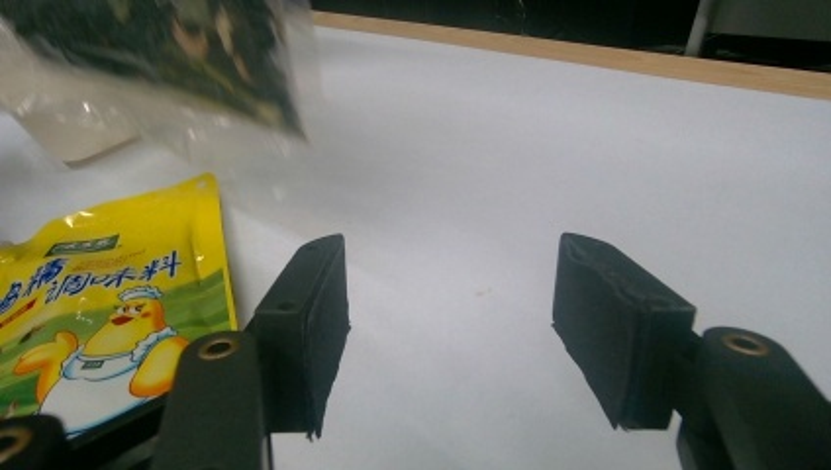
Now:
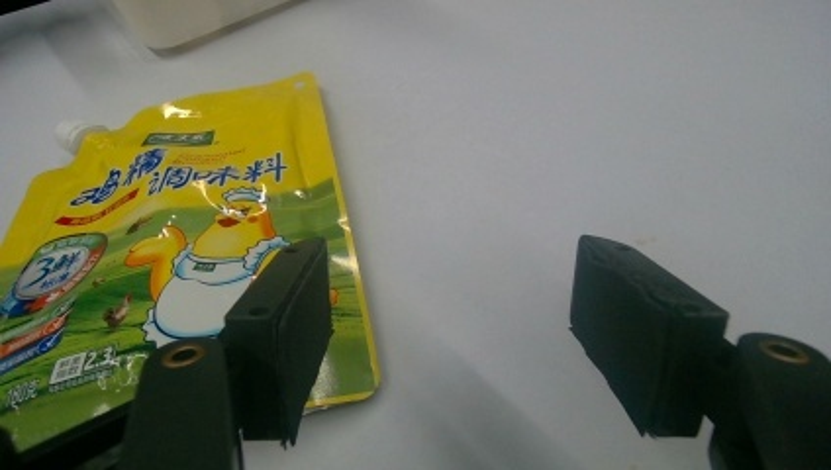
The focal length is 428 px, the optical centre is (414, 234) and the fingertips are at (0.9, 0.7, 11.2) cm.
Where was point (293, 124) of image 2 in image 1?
[190, 222]
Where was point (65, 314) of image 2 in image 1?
out of view
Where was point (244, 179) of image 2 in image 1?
[139, 278]
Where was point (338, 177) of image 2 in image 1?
[227, 266]
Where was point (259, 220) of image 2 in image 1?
[152, 314]
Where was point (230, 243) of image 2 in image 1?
[120, 340]
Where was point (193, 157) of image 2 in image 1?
[93, 263]
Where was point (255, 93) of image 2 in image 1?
[158, 196]
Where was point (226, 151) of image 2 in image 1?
[126, 254]
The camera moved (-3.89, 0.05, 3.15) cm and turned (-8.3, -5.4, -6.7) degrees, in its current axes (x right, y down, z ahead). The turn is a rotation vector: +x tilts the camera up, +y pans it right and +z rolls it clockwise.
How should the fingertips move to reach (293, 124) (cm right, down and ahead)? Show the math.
In image 1: (190, 222)
Lens distortion: small
Corrected for the turn = (190, 222) rotated by (8.3, 5.4, 6.7) degrees = (242, 138)
Parallax in x = 242 − 293 = -51 px
Pixels from centre = 242 − 414 = -172 px
Depth = (focal length × move right − pixels from centre × move ahead) / parallax = (428 × (-3.89) − (-172) × 3.15) / (-51) = (-1664.92 − (-541.8)) / (-51) = -1123.12 / (-51) = 22.0 cm
Right of the camera = (x − centre x) × depth / focal length = (293 − 414) × 22.0 / 428 = -6.2 cm
Down from the camera = (y − centre y) × depth / focal length = (124 − 234) × 22.0 / 428 = -5.7 cm
Offset = (right, down, depth) − fingertips = (-6.2, -5.7, 22.0) − (0.9, 0.7, 11.2) = (-7.1, -6.4, 10.8) cm
Between the fingers? no
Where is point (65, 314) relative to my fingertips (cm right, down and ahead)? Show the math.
In image 1: out of view, so can't triangulate
Depth ≈ 14.2 cm
Right of the camera = (x − centre x) × depth / focal length = (65 − 414) × 14.2 / 428 = -11.6 cm
Down from the camera = (y − centre y) × depth / focal length = (314 − 234) × 14.2 / 428 = 2.7 cm
Offset = (right, down, depth) − fingertips = (-11.6, 2.7, 14.2) − (0.9, 0.7, 11.2) = (-12.5, 2.0, 3.0) cm
Between the fingers? no
